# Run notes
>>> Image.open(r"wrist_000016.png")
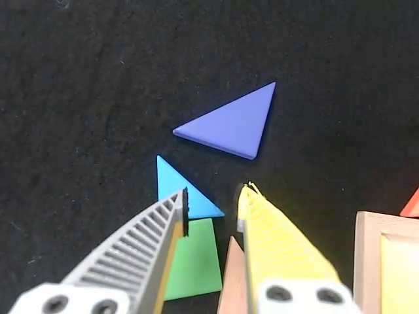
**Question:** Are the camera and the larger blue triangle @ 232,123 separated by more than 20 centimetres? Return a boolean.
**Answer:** false

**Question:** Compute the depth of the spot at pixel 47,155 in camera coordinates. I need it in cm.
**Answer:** I'd say 16.1 centimetres.

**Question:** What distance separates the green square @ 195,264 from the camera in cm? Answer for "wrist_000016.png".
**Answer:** Approximately 14.6 centimetres.

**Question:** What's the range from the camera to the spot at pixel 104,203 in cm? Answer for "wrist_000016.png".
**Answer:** 15.8 centimetres.

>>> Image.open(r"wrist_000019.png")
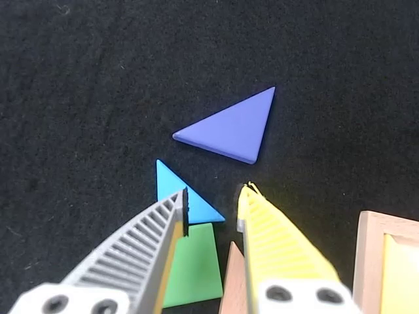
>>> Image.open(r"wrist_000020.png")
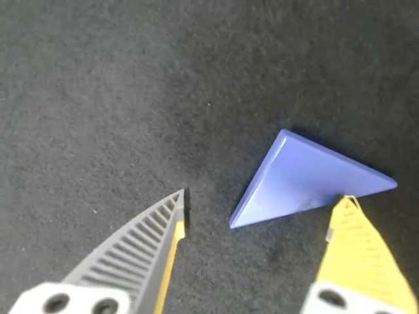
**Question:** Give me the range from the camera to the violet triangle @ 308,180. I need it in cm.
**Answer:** That's 12.1 centimetres.

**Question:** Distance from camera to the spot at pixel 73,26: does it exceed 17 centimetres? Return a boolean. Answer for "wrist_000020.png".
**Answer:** false

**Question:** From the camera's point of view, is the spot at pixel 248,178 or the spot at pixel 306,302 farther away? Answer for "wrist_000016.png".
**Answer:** It's the spot at pixel 248,178.

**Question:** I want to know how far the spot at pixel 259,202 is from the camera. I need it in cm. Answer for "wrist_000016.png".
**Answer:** I'd estimate 12.5 centimetres.

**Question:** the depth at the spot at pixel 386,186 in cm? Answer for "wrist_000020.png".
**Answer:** 11.7 centimetres or so.

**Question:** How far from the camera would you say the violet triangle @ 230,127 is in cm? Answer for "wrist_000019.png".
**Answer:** It's roughly 16.5 centimetres from the lens.

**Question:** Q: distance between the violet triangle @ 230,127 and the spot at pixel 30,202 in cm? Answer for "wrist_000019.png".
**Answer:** The distance is about 11.2 centimetres.

